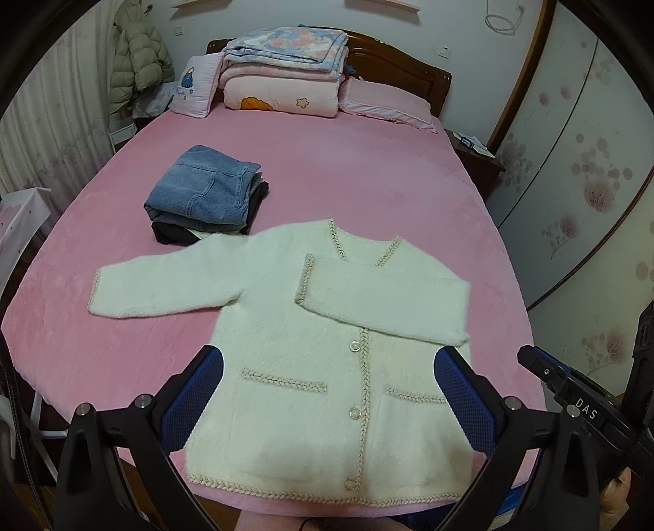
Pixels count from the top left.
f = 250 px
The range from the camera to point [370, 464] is 330 mm.
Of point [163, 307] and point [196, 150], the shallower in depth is point [163, 307].
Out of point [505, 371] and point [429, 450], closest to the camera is point [429, 450].
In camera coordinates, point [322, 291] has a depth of 536 mm.
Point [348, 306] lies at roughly 522 mm from the camera.
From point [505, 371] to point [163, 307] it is 808 mm.
